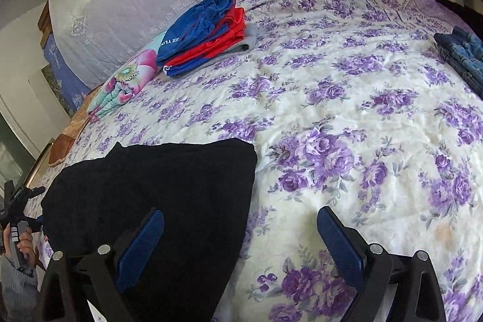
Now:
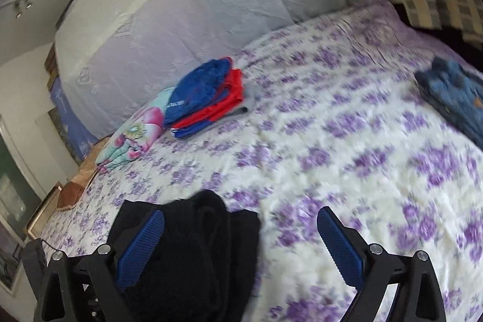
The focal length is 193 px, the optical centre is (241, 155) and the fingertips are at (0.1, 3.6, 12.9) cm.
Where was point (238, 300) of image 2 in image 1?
[225, 264]
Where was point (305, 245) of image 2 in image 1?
[314, 193]
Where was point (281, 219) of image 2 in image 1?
[283, 155]
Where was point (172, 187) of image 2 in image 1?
[159, 124]
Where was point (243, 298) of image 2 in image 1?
[231, 262]
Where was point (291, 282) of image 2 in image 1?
[293, 242]
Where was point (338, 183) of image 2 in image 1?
[356, 118]
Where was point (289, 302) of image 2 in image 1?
[286, 270]
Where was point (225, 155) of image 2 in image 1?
[220, 88]
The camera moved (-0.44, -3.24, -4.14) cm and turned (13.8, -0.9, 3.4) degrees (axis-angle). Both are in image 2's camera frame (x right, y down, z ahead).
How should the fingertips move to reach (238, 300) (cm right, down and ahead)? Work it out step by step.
In image 1: (225, 264)
Lens distortion: too large to triangulate
Depth ~ 12.6 cm
Right of the camera ~ -0.2 cm
Down from the camera ~ 11.9 cm
From the fingertips = (right, down, depth) - fingertips = (-0.2, 11.9, 12.6) - (0.1, 3.6, 12.9) = (-0.3, 8.3, -0.3) cm
Is that point where the fingertips would close? no
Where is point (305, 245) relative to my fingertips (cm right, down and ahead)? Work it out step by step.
In image 1: (314, 193)
Lens distortion: too large to triangulate
Depth ~ 15.1 cm
Right of the camera ~ 5.7 cm
Down from the camera ~ 8.0 cm
From the fingertips = (right, down, depth) - fingertips = (5.7, 8.0, 15.1) - (0.1, 3.6, 12.9) = (5.6, 4.4, 2.2) cm
Is that point where the fingertips would close? no
